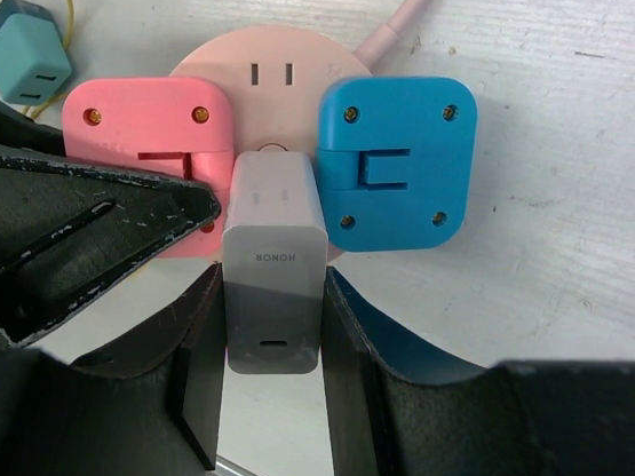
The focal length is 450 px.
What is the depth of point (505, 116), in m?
0.180
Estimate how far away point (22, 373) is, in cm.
3.5
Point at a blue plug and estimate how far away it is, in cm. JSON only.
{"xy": [21, 44], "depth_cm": 24.0}
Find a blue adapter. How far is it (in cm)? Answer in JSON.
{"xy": [397, 135], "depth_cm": 15.7}
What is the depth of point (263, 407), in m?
0.273
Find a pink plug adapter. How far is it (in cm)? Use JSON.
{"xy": [168, 126], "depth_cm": 15.2}
